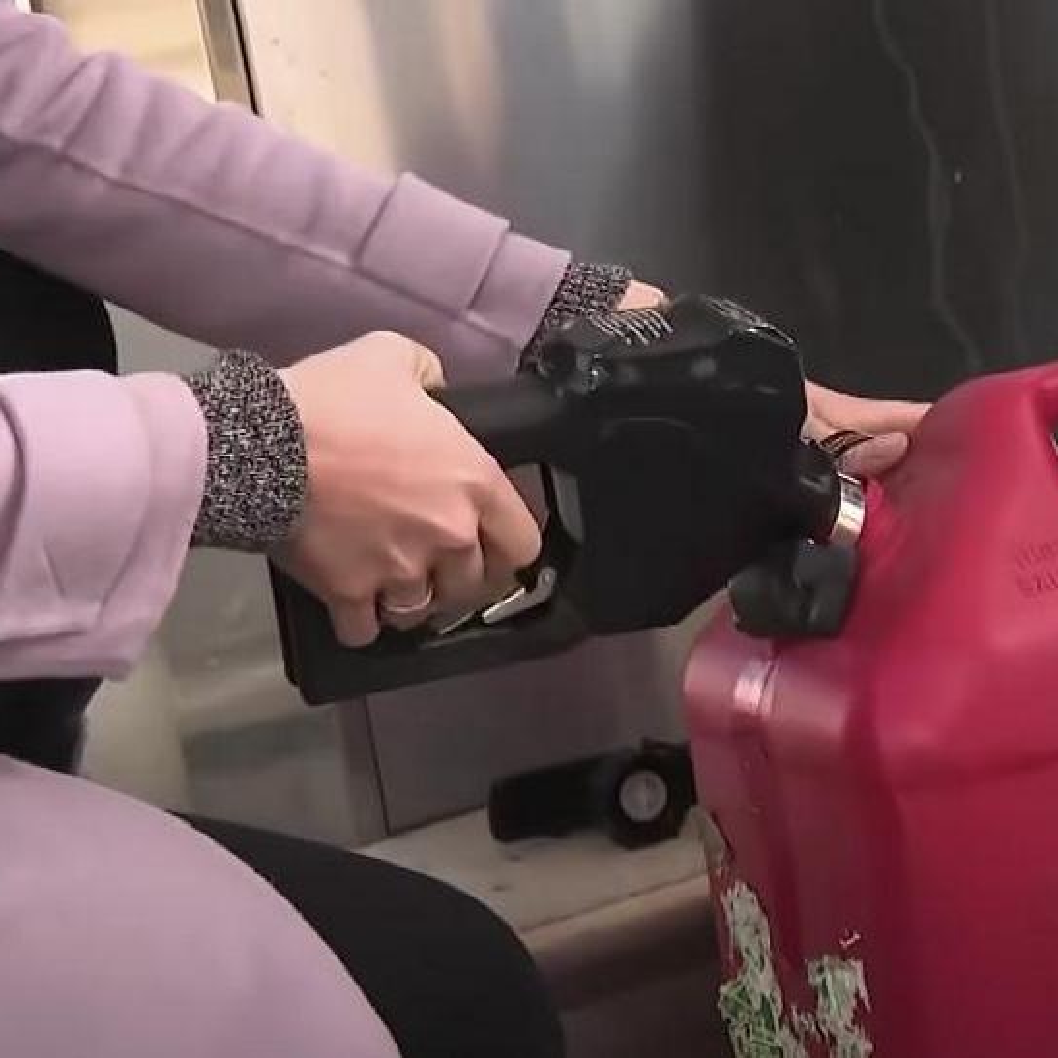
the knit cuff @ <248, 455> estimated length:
68 mm
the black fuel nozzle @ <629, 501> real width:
113 mm
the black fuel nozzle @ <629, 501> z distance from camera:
1231 mm
